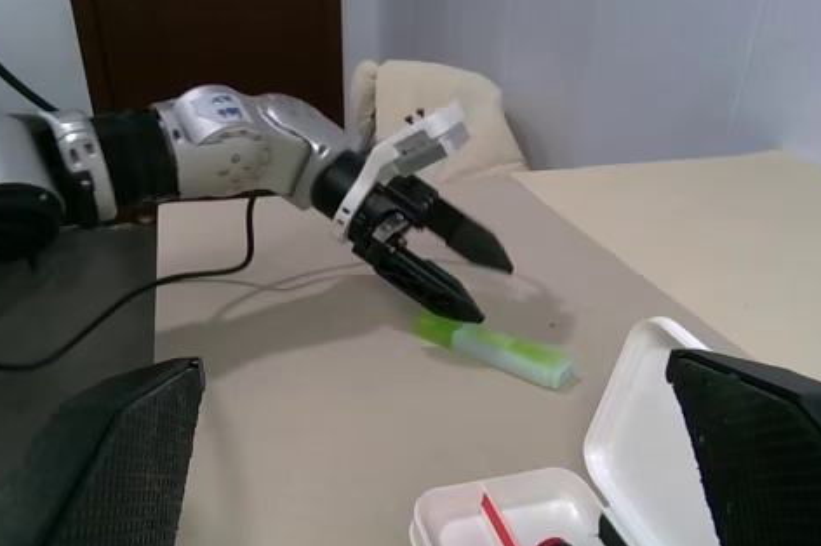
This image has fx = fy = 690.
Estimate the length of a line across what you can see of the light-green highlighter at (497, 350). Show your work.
Real span ≈ 10.8 cm
Edge pixels: (417, 324), (570, 375)
Span in pixels = √((570 - 417)² + (375 - 324)²) = 161 px
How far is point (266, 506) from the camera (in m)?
0.332
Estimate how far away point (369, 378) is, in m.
0.425
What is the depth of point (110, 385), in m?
0.082
